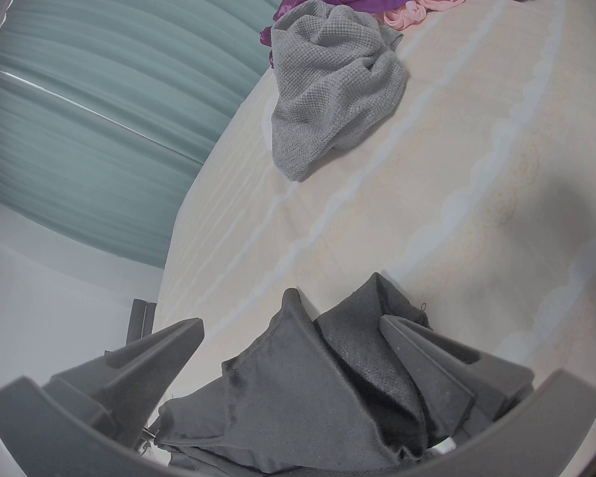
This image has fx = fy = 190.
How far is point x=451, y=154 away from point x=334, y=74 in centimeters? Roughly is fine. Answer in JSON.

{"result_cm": 11}

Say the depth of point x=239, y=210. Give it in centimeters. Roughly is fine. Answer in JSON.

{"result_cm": 33}

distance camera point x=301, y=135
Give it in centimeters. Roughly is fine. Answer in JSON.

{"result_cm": 17}

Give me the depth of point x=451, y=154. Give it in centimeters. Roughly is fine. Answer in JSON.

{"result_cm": 10}

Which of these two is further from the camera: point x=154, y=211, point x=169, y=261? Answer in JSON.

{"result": "point x=154, y=211"}

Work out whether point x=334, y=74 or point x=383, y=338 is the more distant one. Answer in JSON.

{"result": "point x=334, y=74"}

